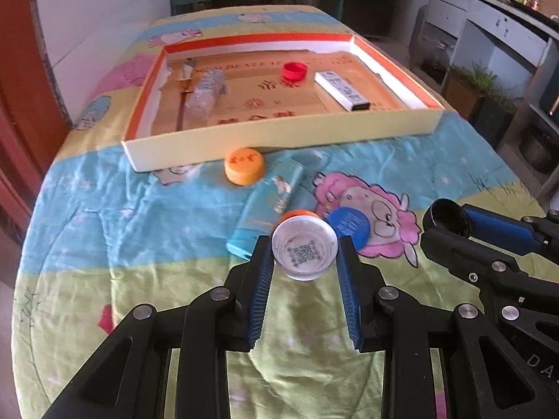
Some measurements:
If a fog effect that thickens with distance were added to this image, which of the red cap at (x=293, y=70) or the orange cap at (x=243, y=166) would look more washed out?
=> the red cap
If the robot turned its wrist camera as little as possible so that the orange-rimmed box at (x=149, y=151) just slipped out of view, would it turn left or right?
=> right
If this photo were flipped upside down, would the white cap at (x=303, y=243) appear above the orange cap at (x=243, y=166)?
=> yes
